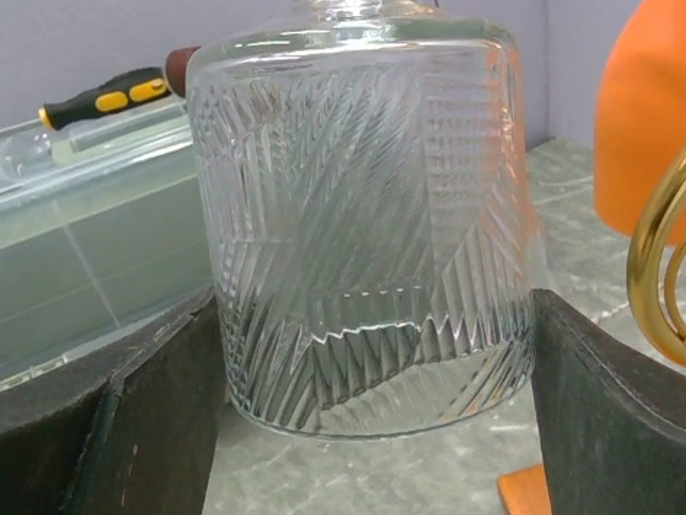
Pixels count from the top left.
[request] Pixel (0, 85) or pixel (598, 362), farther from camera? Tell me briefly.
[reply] Pixel (0, 85), by depth.
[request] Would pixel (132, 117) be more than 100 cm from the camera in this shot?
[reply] No
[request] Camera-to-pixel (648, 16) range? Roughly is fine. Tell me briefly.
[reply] Around 25 cm.
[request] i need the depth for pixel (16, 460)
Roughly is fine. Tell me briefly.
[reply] 7 cm.
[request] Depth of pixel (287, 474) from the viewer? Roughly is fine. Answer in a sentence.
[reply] The camera is 44 cm from pixel (287, 474).
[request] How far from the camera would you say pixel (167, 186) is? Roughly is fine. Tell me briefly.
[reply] 41 cm, roughly.
